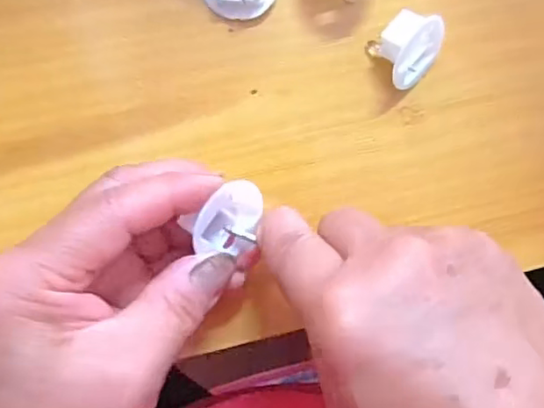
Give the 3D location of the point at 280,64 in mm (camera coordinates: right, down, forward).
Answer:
(4, -61, 265)

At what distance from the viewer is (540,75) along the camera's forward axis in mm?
272

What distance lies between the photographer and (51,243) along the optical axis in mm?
196

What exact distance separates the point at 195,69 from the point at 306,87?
49mm

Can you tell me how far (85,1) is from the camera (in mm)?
254

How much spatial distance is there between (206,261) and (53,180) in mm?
85

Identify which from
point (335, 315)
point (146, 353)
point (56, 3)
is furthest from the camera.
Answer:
point (56, 3)

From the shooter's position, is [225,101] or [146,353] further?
[225,101]

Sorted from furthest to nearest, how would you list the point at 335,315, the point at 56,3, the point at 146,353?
the point at 56,3
the point at 146,353
the point at 335,315

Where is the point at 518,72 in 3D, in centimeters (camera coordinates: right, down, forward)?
(11.2, -6.0, 27.1)

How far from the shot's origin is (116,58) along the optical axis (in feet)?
0.845

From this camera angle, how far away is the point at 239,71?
0.263 metres

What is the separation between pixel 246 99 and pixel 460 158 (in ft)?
0.326

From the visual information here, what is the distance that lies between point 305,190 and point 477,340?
115 mm

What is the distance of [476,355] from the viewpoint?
17.1cm

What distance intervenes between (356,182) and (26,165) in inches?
5.49

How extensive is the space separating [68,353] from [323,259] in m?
0.083

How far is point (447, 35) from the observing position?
268mm

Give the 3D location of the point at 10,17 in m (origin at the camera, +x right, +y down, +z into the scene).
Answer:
(-0.106, -0.076, 0.251)

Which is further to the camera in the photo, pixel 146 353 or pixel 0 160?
pixel 0 160

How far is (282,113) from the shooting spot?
266 mm

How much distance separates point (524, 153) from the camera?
279mm

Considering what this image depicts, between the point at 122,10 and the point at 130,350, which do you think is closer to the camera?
the point at 130,350
